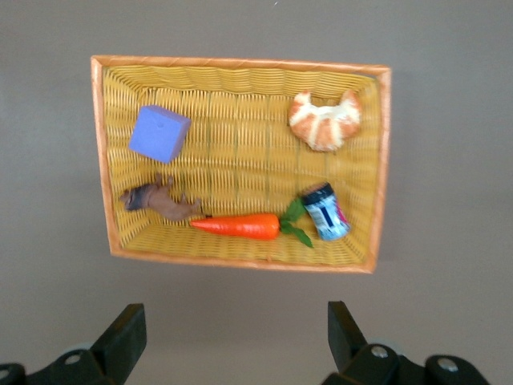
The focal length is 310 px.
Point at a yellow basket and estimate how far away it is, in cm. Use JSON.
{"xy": [380, 161], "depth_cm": 42.2}
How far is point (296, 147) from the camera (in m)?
0.48
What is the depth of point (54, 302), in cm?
56.4
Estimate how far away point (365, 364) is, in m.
0.10
